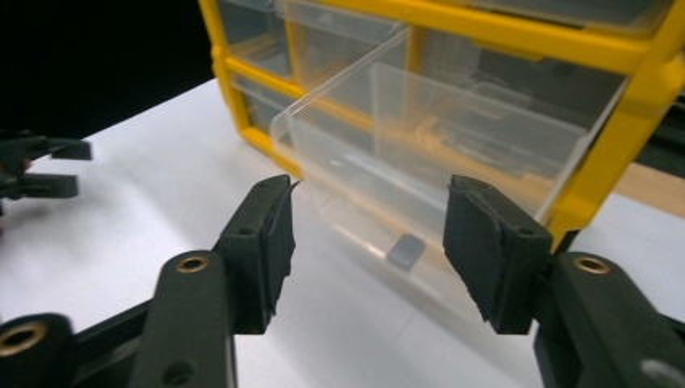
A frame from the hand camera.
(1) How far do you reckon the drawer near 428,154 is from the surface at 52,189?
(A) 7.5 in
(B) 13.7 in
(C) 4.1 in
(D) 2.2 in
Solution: B
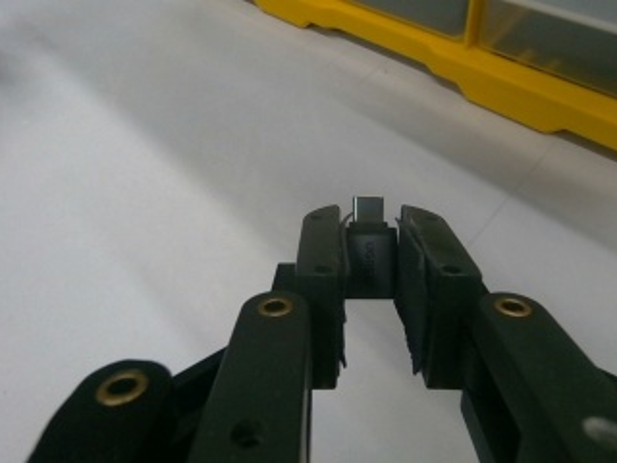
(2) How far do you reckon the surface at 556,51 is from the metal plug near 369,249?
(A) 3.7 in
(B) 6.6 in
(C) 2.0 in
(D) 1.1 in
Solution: B
